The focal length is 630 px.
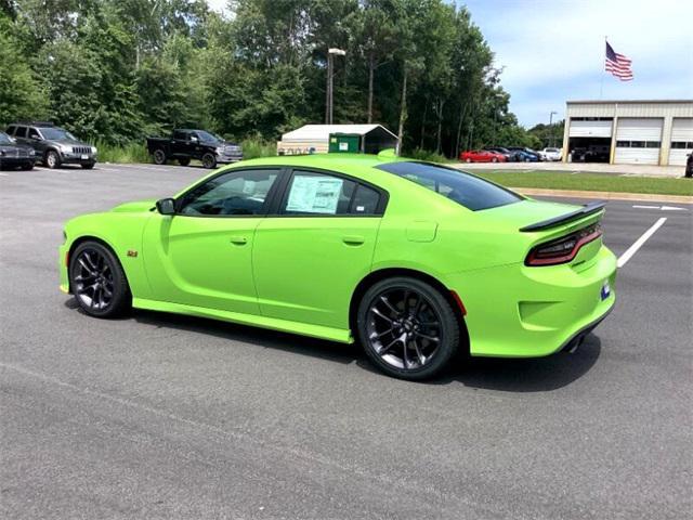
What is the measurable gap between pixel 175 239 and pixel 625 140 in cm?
6241

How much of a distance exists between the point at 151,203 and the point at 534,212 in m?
3.47

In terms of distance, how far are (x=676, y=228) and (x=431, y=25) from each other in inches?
1931

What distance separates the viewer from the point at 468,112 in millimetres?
75438

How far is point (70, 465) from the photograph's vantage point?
3.10 metres

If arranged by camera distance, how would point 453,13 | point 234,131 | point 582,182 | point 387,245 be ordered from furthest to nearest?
point 453,13 > point 234,131 > point 582,182 > point 387,245

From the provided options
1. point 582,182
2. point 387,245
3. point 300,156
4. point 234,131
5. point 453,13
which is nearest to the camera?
point 387,245

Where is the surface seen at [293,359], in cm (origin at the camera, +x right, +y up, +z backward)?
(-39, -74, -466)

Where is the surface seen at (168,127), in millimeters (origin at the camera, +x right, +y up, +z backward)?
(-11677, 8696, -41094)

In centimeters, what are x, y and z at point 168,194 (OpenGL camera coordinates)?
(-511, 188, -1798)

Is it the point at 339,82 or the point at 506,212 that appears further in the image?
the point at 339,82

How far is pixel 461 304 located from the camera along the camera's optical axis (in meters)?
3.98

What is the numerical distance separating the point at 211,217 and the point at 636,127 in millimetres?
62598

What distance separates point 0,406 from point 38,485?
105 cm

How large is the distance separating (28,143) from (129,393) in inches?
995

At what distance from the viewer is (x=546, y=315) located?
383 cm

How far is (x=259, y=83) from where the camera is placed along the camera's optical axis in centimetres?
5316

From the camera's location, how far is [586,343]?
5.03 metres

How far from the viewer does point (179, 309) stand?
5156 millimetres

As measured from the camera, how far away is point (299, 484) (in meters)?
2.94

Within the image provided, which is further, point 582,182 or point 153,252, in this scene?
point 582,182

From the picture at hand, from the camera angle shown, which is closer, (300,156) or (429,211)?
(429,211)

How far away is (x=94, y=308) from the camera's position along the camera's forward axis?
5605mm
